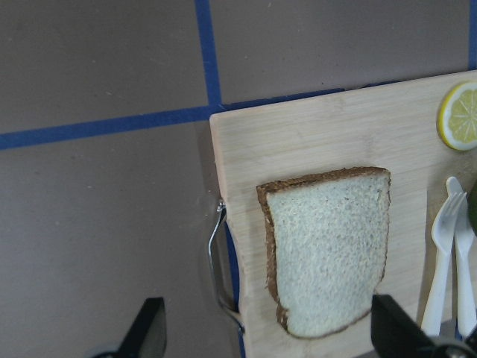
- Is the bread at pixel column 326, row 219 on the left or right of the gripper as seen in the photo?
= right
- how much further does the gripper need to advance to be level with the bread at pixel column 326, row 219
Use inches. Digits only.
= 4.3
